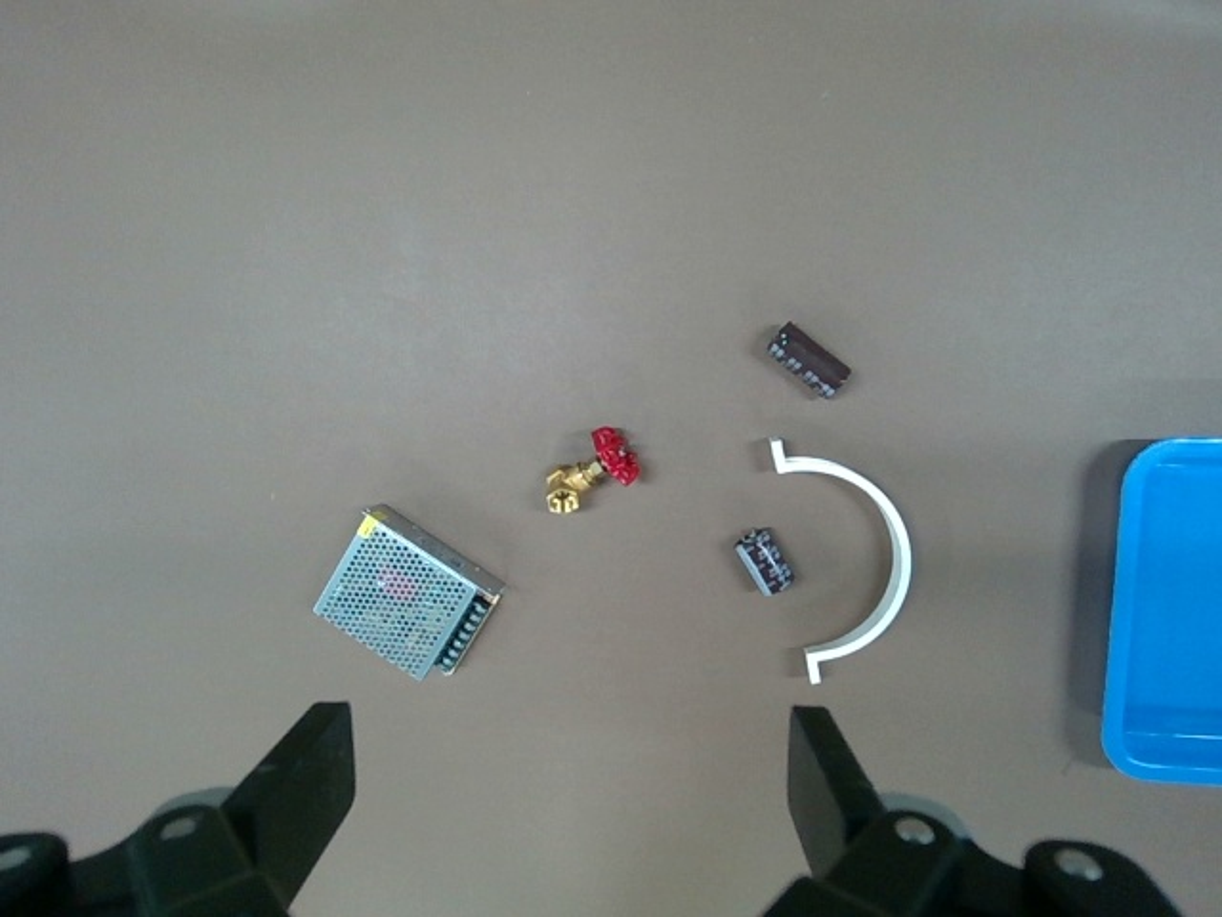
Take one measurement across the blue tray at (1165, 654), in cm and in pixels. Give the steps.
Real size ≈ 25.9 cm
Edge pixels: (1161, 442), (1161, 780)
Apparent size = 780 − 442 = 338 px
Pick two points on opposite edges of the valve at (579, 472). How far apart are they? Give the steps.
Real size ≈ 7.3 cm
Edge pixels: (547, 488), (630, 449)
Apparent size = √((630 − 547)² + (488 − 449)²) = 92 px
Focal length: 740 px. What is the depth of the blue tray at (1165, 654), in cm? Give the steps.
Depth = focal length × real size ÷ apparent size = 740 × 25.9 ÷ 338 = 56.7 cm
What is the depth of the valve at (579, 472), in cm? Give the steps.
Depth = focal length × real size ÷ apparent size = 740 × 7.3 ÷ 92 = 58.7 cm
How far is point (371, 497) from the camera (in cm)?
63.3
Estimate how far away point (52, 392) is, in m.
0.652
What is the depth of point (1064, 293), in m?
0.556
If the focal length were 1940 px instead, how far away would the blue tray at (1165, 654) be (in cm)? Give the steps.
Depth = focal length × real size ÷ apparent size = 1940 × 25.9 ÷ 338 = 148.7 cm
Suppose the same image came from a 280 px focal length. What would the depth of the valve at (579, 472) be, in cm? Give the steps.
Depth = focal length × real size ÷ apparent size = 280 × 7.3 ÷ 92 = 22.2 cm
